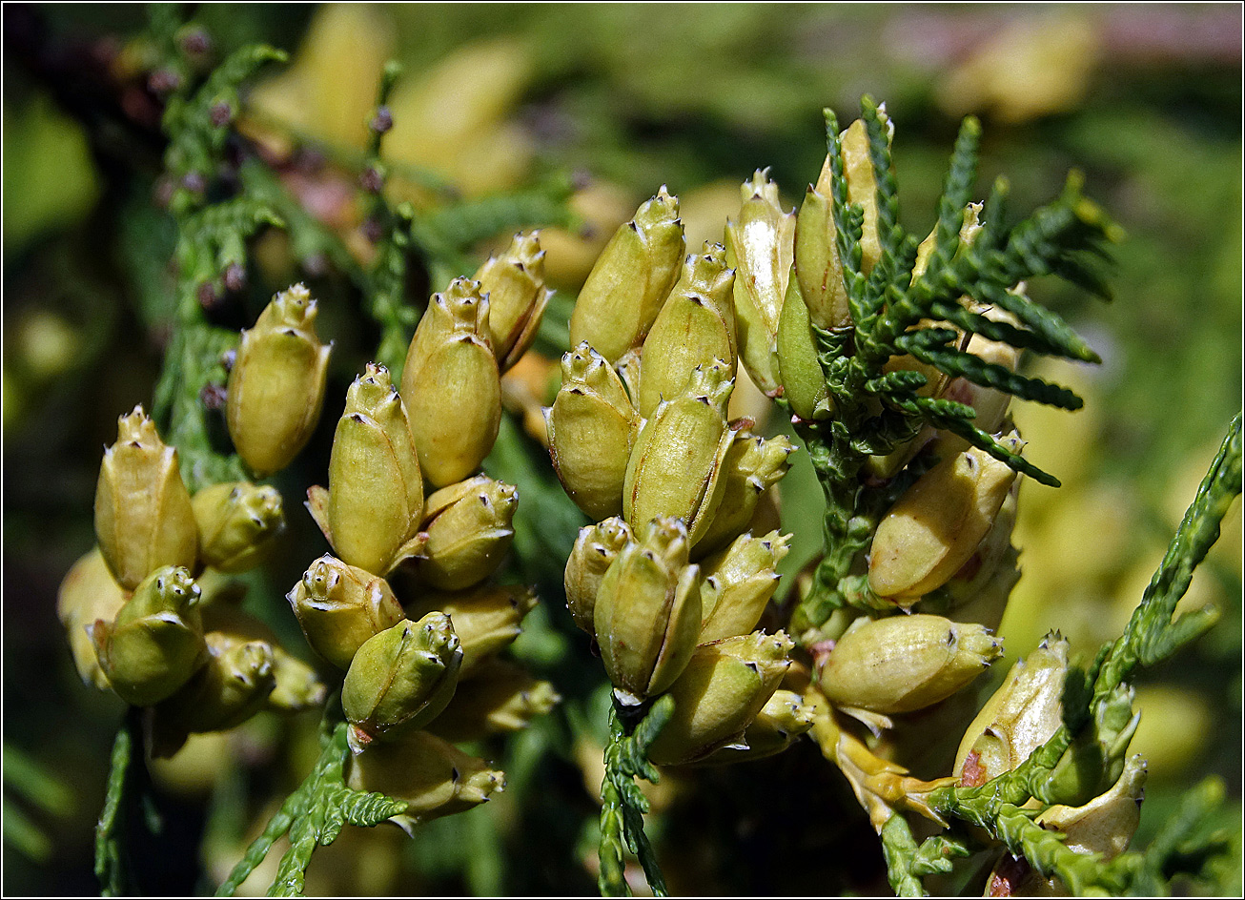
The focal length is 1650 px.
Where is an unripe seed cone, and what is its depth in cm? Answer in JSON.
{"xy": [761, 274], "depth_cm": 9.3}
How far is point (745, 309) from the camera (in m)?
0.093
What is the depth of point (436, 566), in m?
0.092
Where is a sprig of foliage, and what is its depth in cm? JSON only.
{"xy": [927, 333], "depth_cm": 8.3}
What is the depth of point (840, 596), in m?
0.093
